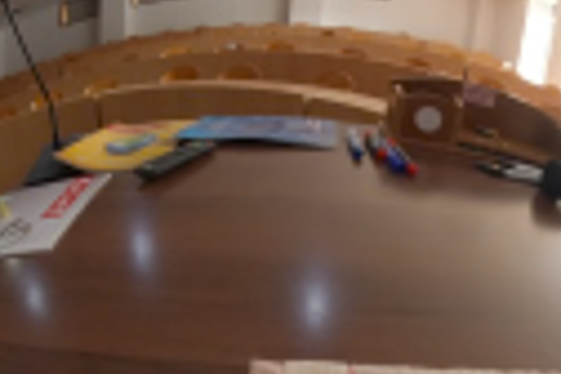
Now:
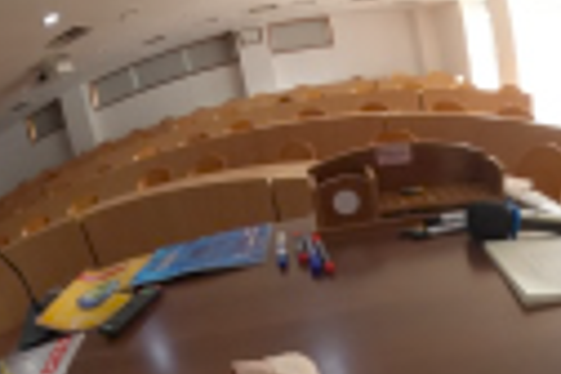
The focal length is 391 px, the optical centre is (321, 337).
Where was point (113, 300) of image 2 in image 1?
[151, 149]
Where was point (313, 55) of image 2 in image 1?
[366, 3]
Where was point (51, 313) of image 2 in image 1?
[72, 152]
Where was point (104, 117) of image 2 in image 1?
[139, 14]
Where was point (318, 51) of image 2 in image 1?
[372, 0]
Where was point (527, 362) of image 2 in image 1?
out of view
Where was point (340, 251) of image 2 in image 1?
[417, 161]
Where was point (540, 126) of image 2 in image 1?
out of view
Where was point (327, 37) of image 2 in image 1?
out of view
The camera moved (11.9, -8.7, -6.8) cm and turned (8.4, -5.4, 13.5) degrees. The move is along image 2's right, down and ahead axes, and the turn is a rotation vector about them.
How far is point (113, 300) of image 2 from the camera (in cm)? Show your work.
Match in image 1: (151, 149)
Lens distortion: too large to triangulate
Estimated depth ≈ 68.8 cm
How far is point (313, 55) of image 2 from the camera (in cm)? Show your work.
Match in image 1: (366, 3)
Lens distortion: too large to triangulate
Estimated depth ≈ 532.0 cm
